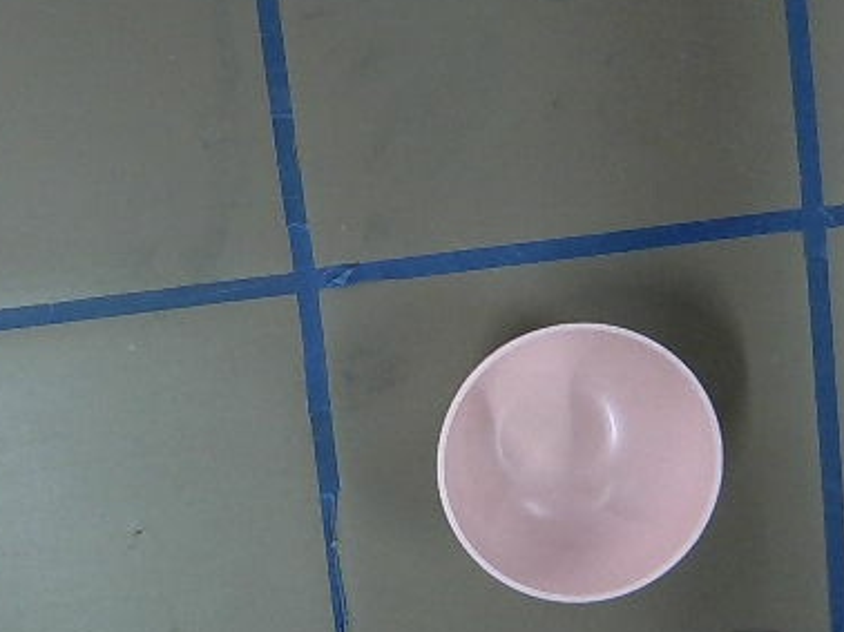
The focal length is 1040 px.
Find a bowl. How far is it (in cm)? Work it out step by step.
Pixel: (579, 445)
Edge pixels: (438, 463), (722, 463)
Size in the image = 722 - 438 = 284 px
Actual size: about 12.1 cm
Depth = focal length * actual size / size in the image = 1040 * 12.1 / 284 = 44.3 cm
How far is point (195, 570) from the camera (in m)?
0.49
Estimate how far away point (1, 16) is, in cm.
46.7
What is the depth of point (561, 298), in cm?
48.3
